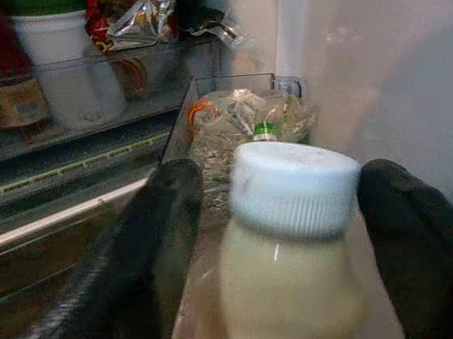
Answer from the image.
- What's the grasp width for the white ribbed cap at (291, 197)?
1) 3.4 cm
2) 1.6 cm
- 1
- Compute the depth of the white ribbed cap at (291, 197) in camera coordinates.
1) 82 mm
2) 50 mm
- 1
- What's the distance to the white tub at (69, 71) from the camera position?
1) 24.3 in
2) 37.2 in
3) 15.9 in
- 3
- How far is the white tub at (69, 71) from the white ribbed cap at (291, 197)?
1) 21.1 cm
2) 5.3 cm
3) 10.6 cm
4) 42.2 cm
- 4
